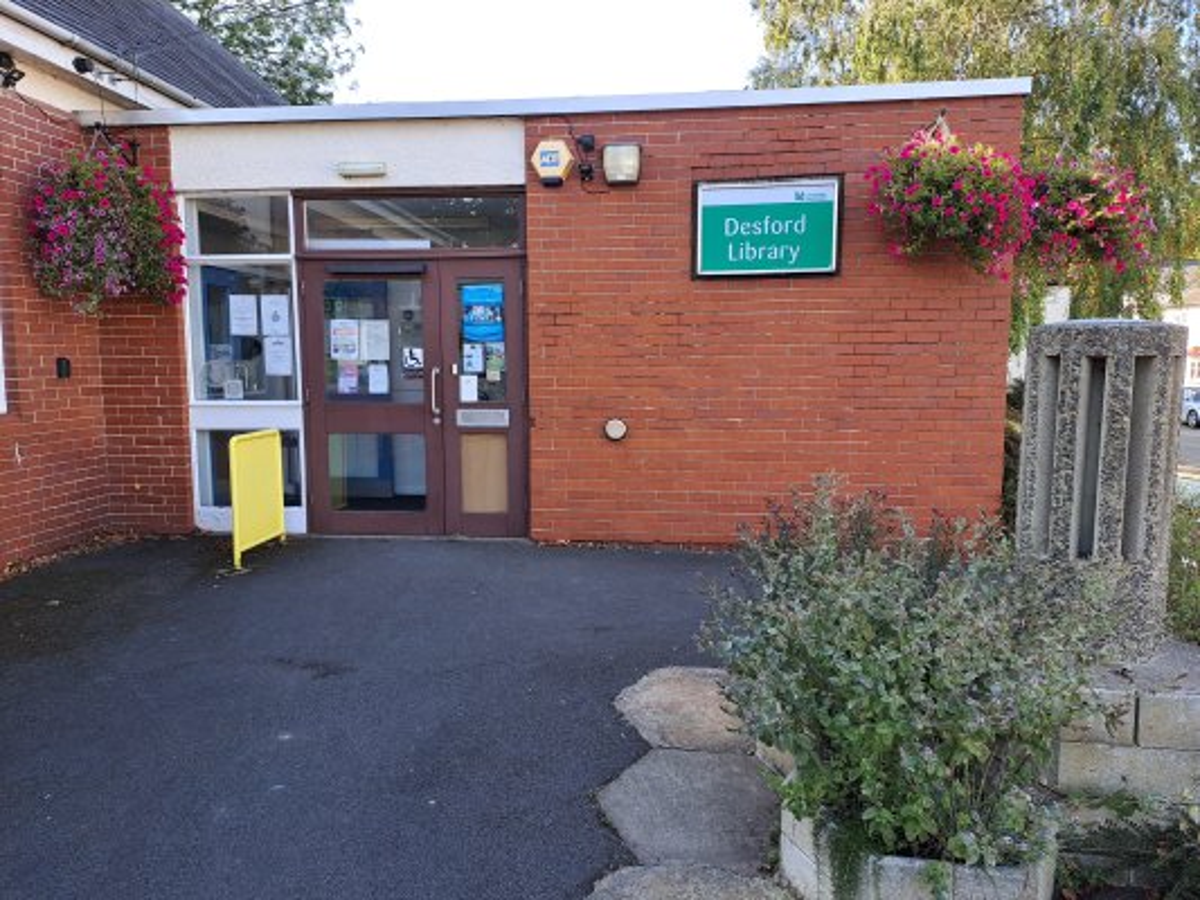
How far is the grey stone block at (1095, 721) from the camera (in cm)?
268.2
